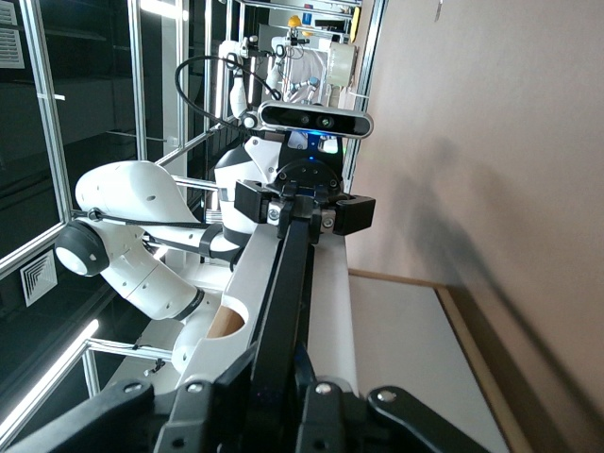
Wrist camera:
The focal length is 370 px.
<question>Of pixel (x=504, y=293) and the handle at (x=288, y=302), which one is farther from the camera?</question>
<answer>That would be pixel (x=504, y=293).</answer>
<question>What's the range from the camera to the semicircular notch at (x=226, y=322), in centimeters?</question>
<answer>Maybe 21.4 centimeters.</answer>
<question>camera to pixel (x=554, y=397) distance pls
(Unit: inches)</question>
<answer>It's about 7.7 inches away.</answer>
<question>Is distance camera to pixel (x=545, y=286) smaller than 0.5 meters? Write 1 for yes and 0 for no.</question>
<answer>1</answer>
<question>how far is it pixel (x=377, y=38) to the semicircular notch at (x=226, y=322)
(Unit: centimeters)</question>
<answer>roughly 149.7 centimeters</answer>
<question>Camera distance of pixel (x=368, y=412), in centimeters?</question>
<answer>About 10.8 centimeters.</answer>
